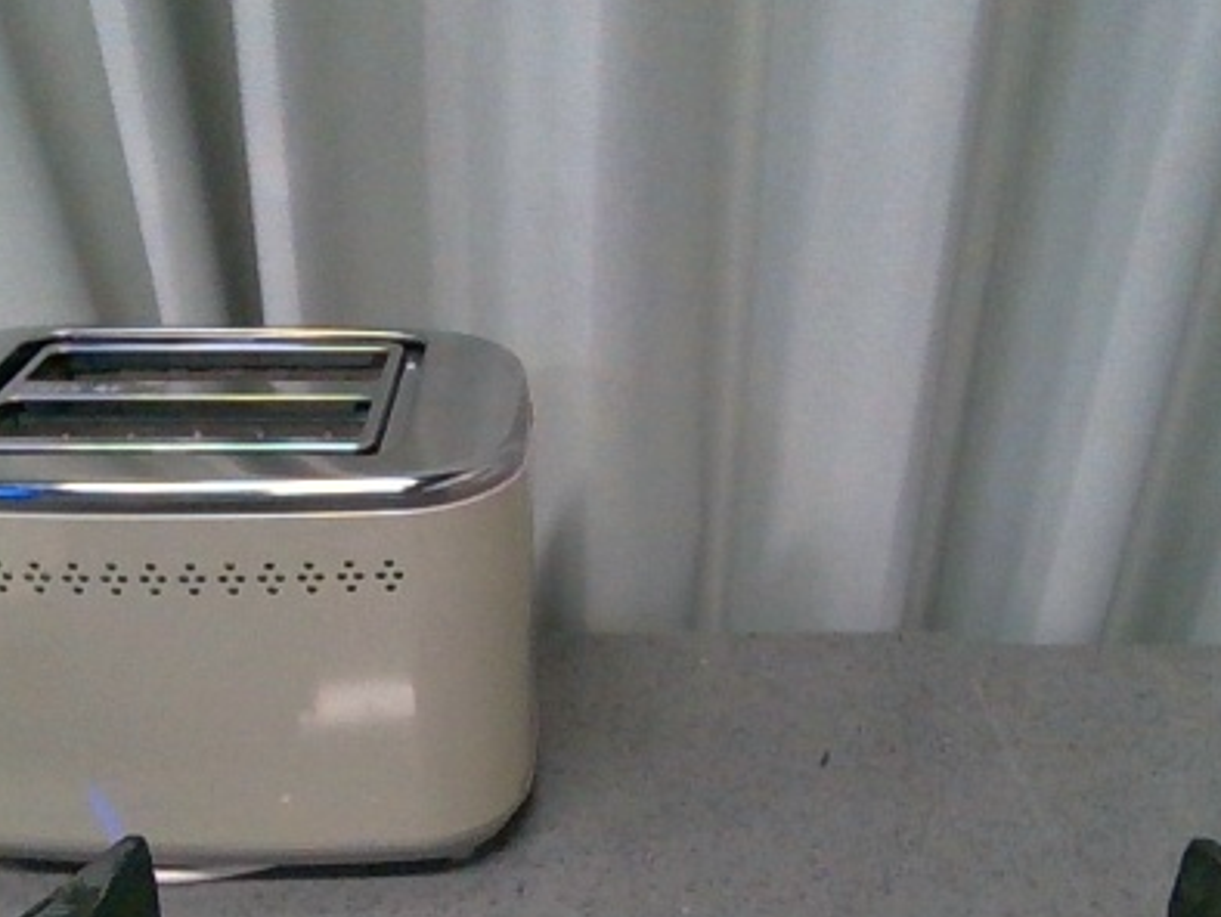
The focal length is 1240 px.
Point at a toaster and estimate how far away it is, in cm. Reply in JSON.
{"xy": [196, 593], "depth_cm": 42.3}
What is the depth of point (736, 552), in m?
0.678
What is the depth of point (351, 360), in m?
0.509
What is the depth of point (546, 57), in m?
0.533
